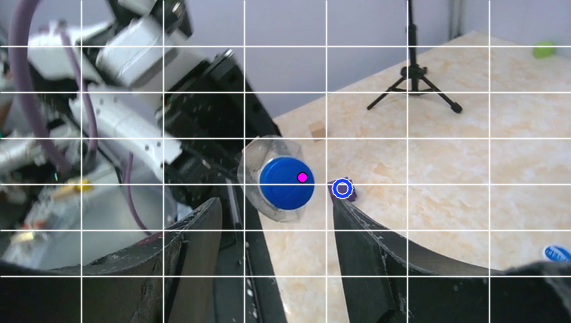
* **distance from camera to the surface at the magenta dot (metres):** 0.165
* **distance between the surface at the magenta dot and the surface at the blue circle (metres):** 0.338
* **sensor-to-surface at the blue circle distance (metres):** 0.489
